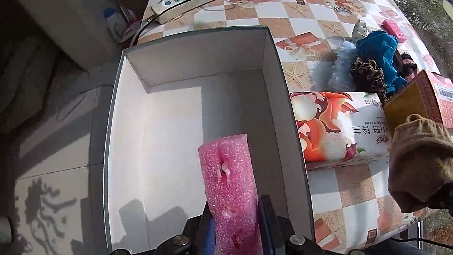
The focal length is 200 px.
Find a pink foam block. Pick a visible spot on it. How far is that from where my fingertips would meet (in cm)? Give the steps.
Where the fingertips would meet: at (237, 202), depth ≈ 13.1 cm
Pink foam block: at (225, 159), depth ≈ 9.3 cm
Forward = object depth - fingertip depth = 9.3 - 13.1 = -3.8 cm
Right of the fingertips ≈ -0.6 cm
Down from the fingertips ≈ -3.0 cm
Total distance = √(forward² + right² + down²) = √((-3.8)² + (-0.6)² + (-3.0)²) = 4.9 cm
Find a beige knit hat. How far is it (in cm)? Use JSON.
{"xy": [409, 189], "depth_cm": 11.0}
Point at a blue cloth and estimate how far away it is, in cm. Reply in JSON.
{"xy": [378, 45], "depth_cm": 23.6}
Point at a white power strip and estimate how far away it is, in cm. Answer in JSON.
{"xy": [166, 9], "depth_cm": 32.8}
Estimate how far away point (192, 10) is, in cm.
36.9
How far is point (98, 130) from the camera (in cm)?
89.9
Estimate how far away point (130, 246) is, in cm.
19.8
